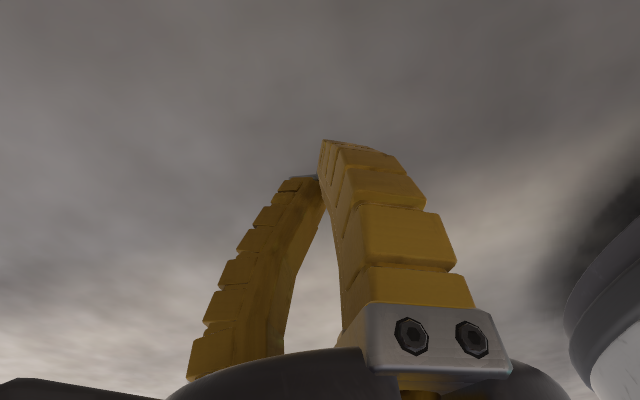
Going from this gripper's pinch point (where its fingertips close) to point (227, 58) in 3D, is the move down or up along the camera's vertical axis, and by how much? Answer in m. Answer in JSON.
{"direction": "up", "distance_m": 0.075}

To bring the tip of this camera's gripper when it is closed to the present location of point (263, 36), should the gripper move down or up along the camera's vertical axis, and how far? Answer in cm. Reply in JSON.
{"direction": "up", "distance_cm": 8.4}

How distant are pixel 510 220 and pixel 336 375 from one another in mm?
284

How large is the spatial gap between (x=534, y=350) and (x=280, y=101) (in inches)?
21.84

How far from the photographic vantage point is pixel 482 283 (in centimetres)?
32.6

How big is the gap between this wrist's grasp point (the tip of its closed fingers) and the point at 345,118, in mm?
70

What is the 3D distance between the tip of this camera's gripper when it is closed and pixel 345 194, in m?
0.075

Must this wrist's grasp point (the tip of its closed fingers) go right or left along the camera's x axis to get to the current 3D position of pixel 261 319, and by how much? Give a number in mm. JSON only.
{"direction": "left", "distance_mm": 23}

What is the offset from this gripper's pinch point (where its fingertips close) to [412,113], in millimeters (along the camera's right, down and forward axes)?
(58, -50, 50)

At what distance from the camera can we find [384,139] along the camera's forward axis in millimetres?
203

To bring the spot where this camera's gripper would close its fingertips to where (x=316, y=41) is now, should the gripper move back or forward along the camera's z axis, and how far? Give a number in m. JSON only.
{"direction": "forward", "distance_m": 0.021}

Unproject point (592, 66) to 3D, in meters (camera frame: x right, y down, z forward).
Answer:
(0.169, -0.083, 0.174)

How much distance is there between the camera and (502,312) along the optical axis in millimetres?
372

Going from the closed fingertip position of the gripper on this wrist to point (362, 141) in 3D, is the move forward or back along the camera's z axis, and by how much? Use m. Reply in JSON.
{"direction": "forward", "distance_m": 0.063}

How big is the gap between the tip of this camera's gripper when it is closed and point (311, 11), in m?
0.094

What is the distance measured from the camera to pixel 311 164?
0.707 feet

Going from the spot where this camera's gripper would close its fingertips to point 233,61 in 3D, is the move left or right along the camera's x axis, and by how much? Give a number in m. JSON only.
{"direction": "left", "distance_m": 0.057}

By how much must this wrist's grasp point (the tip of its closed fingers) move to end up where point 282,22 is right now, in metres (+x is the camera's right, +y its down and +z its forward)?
(-0.026, -0.089, 0.014)

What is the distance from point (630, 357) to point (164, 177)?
384mm

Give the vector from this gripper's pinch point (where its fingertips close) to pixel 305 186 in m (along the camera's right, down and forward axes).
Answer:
(-0.012, 0.003, -0.010)
